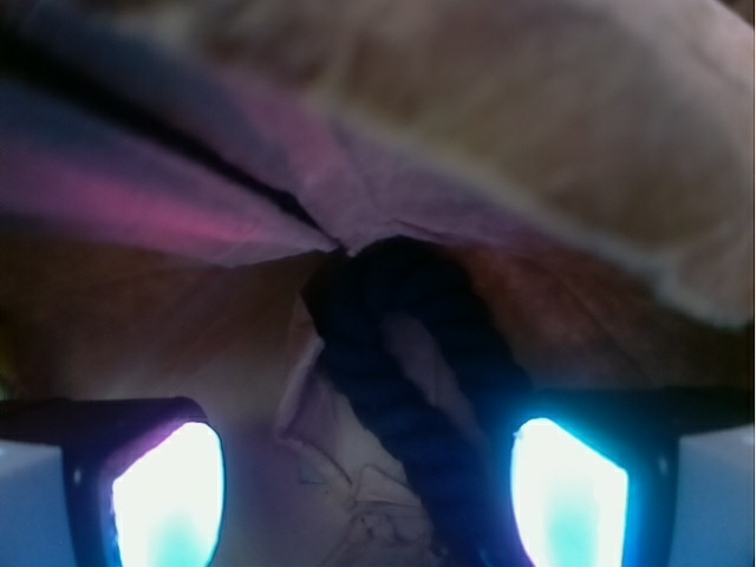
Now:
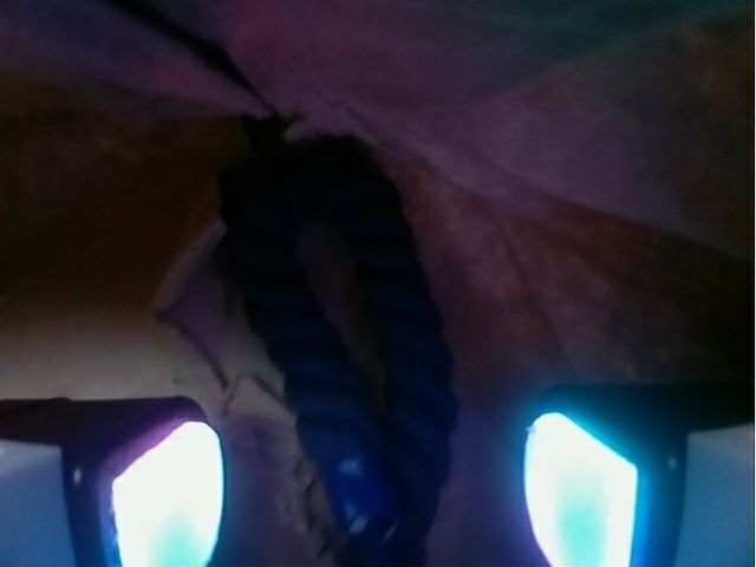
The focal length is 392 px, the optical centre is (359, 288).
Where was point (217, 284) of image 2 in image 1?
[322, 389]
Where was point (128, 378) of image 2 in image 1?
[263, 490]
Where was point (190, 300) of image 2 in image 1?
[303, 410]
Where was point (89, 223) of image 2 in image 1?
[192, 356]
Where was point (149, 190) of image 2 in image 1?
[238, 314]
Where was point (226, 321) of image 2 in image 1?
[336, 421]
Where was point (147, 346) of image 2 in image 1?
[272, 458]
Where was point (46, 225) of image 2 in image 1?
[154, 365]
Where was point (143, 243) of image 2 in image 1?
[245, 364]
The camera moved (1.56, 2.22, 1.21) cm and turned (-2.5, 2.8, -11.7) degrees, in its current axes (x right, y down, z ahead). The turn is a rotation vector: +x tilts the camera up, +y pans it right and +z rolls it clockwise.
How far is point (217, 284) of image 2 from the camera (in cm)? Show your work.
In image 1: (322, 389)
Lens distortion: small
Corrected for the turn = (322, 389) rotated by (2.5, -2.8, 11.7) degrees = (285, 360)
Shift in y = 360 - 284 = 76 px
Pixels from centre = 360 - 288 = 72 px
Depth = (focal length * move down - pixels from centre * move ahead) / shift = (392 * 2.22 - 72 * 1.21) / 76 = (870.24 - 87.12) / 76 = 783.12 / 76 = 10.3 cm
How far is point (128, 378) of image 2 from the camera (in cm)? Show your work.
In image 1: (263, 490)
Lens distortion: small
Corrected for the turn = (263, 490) rotated by (2.5, -2.8, 11.7) degrees = (207, 447)
Shift in x = 207 - 128 = 79 px
Pixels from centre = 207 - 359 = -152 px
Depth = (focal length * move right - pixels from centre * move ahead) / shift = (392 * 1.56 - (-152) * 1.21) / 79 = (611.52 - (-183.92)) / 79 = 795.44 / 79 = 10.1 cm
